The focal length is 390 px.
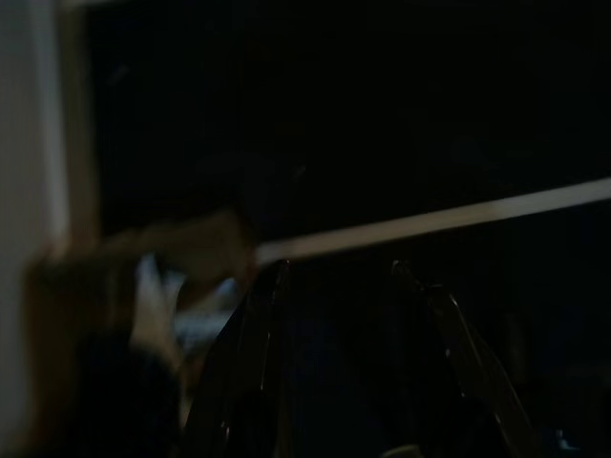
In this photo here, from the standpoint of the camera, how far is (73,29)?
782 millimetres

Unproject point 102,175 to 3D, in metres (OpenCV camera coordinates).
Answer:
(-0.398, -0.101, 0.745)

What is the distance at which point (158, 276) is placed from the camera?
618 mm

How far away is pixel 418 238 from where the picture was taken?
2.154 feet

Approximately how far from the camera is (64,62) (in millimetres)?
746

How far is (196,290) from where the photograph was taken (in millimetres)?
635

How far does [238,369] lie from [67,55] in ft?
2.954

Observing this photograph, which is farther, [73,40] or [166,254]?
[73,40]

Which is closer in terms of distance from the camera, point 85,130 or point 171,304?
point 171,304

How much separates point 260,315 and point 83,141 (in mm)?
797

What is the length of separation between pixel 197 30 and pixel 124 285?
521mm

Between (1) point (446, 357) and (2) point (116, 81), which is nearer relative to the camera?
(1) point (446, 357)

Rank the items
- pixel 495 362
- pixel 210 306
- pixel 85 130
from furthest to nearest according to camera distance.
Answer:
pixel 85 130 > pixel 210 306 > pixel 495 362

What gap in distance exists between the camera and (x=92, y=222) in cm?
70.2

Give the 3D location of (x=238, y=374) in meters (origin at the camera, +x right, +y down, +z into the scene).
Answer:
(-0.012, 0.025, 0.067)

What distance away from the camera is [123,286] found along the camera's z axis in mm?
667

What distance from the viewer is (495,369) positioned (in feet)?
0.225

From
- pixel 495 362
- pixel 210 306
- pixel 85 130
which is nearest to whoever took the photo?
pixel 495 362

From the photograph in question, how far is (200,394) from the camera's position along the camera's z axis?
0.064 metres

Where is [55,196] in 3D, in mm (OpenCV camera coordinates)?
(-428, -53, 652)

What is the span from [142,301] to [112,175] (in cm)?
28.3

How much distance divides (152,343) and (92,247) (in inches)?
6.55

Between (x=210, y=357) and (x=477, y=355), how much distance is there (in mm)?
49
